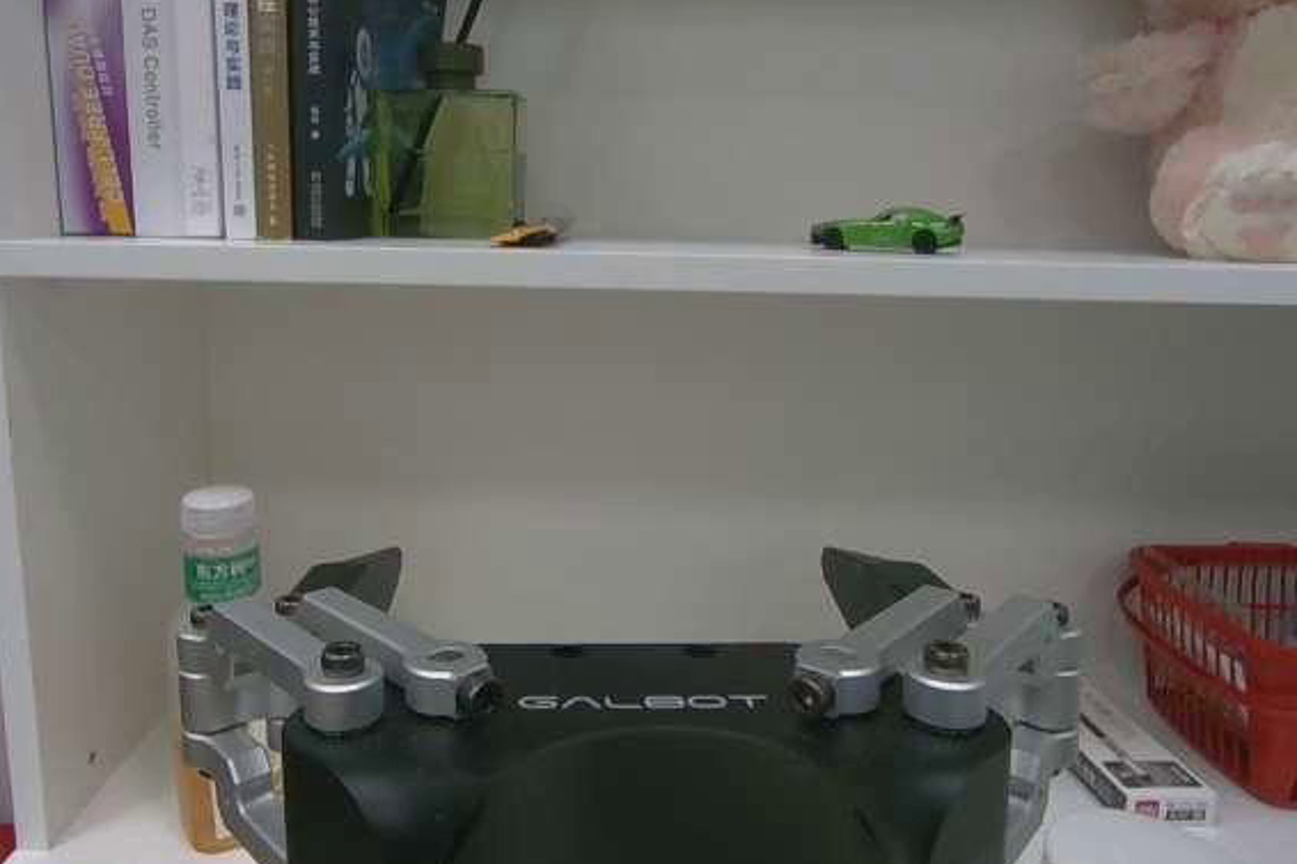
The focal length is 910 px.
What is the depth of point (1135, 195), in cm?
66.4
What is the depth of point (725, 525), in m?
0.719
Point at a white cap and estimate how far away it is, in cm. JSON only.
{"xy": [214, 512], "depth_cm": 49.5}
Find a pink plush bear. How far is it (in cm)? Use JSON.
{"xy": [1201, 83], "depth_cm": 55.5}
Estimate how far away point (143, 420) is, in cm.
60.9
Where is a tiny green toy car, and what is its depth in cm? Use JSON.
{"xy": [901, 230], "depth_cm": 49.3}
